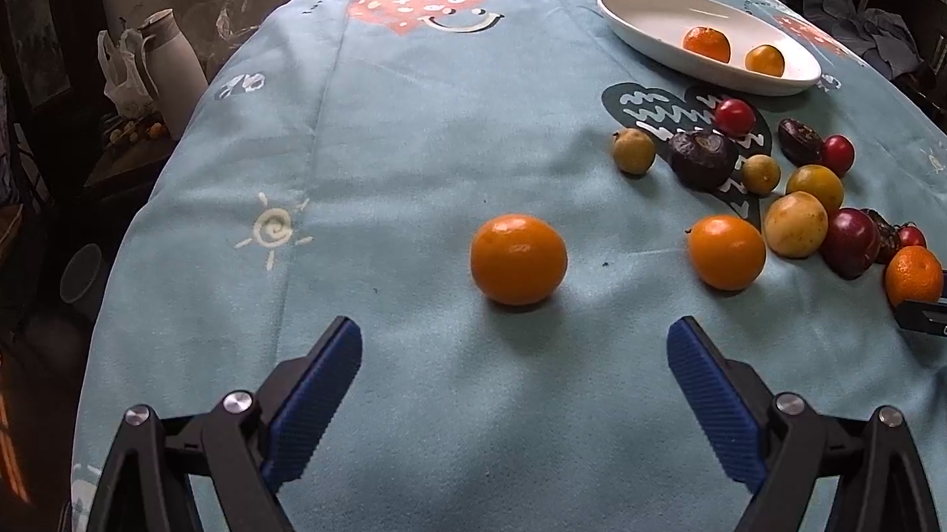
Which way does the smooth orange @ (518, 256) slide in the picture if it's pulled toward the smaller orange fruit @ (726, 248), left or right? Right.
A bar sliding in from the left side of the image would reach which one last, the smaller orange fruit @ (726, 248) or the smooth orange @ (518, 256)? The smaller orange fruit.
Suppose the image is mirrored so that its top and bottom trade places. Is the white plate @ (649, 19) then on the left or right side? Right.
